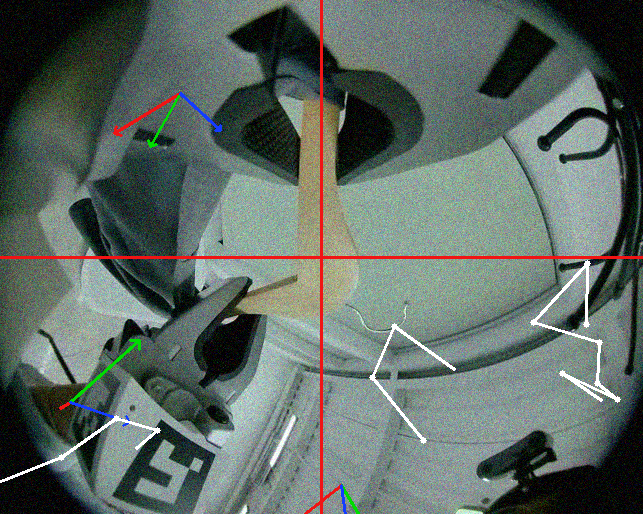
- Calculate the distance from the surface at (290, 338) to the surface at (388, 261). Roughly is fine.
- roughly 194 centimeters
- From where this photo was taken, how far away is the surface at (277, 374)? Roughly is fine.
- roughly 339 centimeters
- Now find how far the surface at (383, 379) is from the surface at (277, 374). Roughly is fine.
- roughly 317 centimeters
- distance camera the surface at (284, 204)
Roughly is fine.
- roughly 76 centimeters
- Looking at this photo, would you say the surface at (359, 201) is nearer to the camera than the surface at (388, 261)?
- yes
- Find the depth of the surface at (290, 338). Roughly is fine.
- roughly 208 centimeters
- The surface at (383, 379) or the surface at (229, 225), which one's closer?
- the surface at (229, 225)
